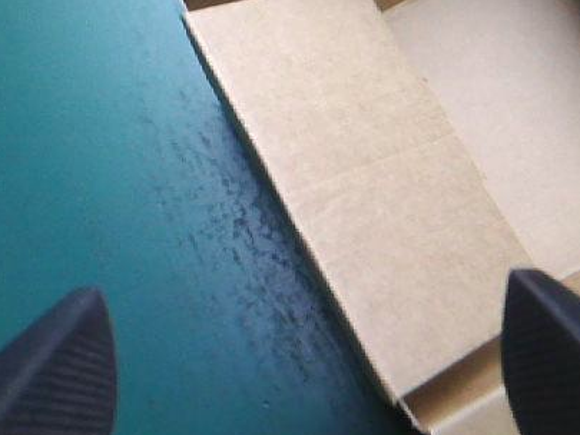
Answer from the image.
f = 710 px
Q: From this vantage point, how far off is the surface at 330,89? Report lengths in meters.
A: Roughly 0.293 m.
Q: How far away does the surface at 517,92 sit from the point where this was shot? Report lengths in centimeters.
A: Roughly 39.2 cm.
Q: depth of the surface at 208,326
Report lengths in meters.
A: Roughly 0.380 m.
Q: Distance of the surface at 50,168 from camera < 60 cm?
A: Yes.
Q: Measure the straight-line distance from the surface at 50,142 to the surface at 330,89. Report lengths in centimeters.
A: Roughly 18.7 cm.
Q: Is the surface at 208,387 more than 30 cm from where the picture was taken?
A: Yes.
